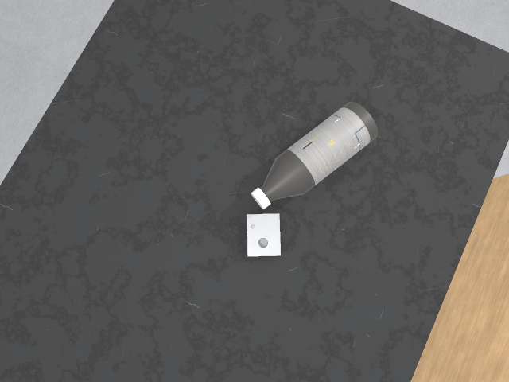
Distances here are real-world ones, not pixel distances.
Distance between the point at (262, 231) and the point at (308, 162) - 123mm
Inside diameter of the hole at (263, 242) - 14mm
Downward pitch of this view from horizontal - 81°
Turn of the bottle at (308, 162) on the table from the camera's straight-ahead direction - 52°
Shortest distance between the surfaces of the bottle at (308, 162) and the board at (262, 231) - 13mm
